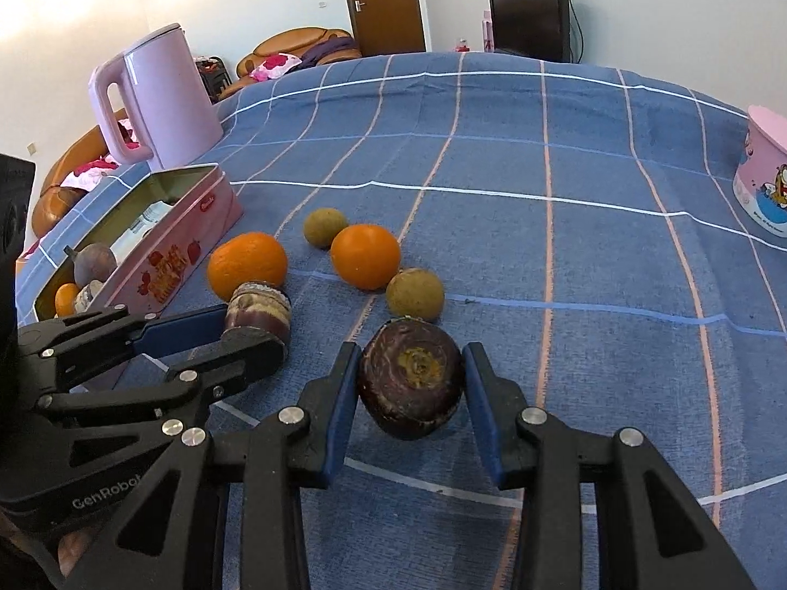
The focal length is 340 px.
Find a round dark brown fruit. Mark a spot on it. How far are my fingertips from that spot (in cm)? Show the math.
Where the fingertips would meet: at (411, 356), depth ≈ 12.9 cm
Round dark brown fruit: at (412, 372), depth ≈ 10.2 cm
Ahead = object depth − fingertip depth = 10.2 − 12.9 = -2.7 cm
Right of the fingertips ≈ 0.0 cm
Down from the fingertips ≈ -0.3 cm
Distance = √(ahead² + right² + down²) = √((-2.7)² + 0.0² + (-0.3)²) = 2.7 cm
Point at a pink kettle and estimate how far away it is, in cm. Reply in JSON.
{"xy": [167, 104], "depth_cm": 33.3}
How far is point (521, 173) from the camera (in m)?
0.237
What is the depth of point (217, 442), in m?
0.065
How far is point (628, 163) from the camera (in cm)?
23.6
